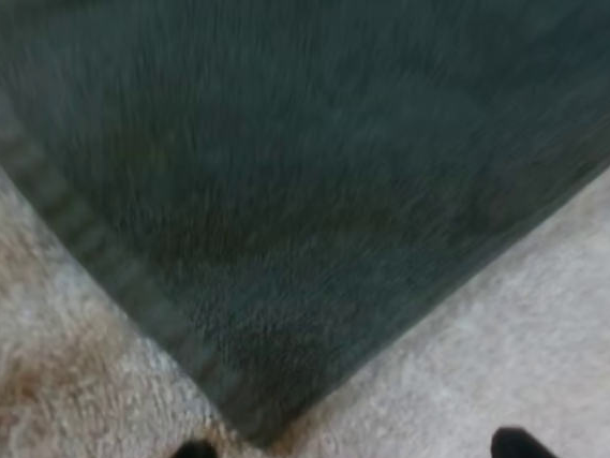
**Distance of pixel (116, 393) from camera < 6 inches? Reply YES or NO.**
NO.

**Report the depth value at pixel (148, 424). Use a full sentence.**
The distance from the camera to pixel (148, 424) is 8.7 inches.

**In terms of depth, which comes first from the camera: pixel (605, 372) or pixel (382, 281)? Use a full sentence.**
Of pixel (605, 372) and pixel (382, 281), the camera is closer to pixel (382, 281).

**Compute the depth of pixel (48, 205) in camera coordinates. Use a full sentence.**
The camera is separated from pixel (48, 205) by 8.5 inches.

